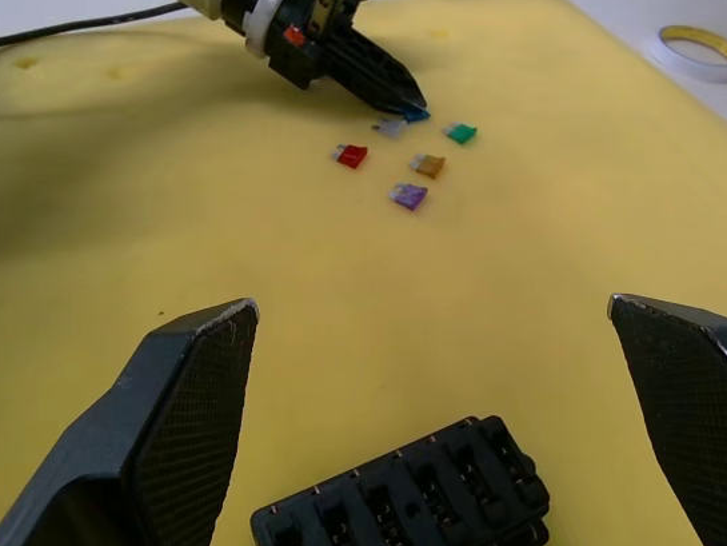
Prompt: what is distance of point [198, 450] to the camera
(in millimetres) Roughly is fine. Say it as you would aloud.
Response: Seventy-four millimetres

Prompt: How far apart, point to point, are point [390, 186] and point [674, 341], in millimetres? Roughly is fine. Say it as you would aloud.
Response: Two hundred forty-four millimetres

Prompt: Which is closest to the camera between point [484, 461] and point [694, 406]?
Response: Point [694, 406]

